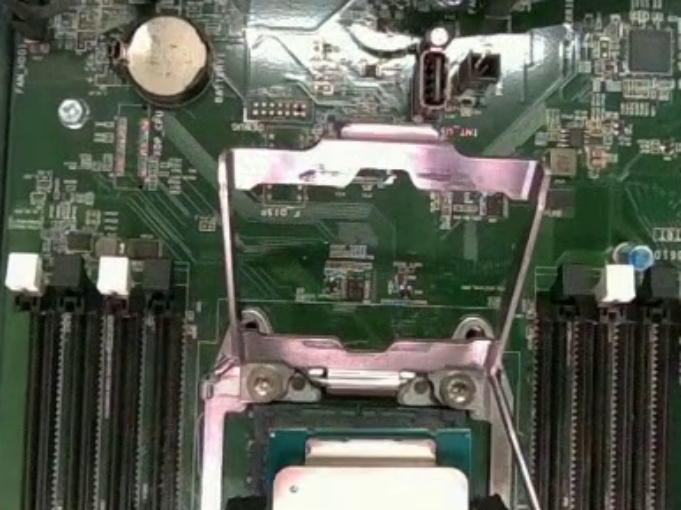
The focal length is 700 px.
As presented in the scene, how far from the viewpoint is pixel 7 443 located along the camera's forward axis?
0.17m

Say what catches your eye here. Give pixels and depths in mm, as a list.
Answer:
- hinged load plate (376, 166): 128 mm

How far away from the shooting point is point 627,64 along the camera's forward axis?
7.05 inches

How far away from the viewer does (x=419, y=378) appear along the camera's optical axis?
0.17 m

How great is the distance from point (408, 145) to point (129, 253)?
0.271 ft

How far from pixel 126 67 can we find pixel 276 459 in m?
0.10

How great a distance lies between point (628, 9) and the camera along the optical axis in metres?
0.18

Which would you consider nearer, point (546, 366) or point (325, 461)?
point (325, 461)

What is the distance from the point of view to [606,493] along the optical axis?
0.17 metres

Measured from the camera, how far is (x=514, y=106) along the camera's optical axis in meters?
0.18

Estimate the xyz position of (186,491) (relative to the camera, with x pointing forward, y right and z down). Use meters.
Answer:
(0.171, -0.038, 0.058)

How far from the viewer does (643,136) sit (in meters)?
0.18

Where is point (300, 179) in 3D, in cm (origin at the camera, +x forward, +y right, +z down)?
(12.9, -0.7, -1.4)

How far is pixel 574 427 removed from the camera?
17.4 cm

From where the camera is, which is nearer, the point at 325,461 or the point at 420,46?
the point at 325,461

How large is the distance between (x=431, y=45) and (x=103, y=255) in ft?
0.31

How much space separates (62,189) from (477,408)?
0.381ft
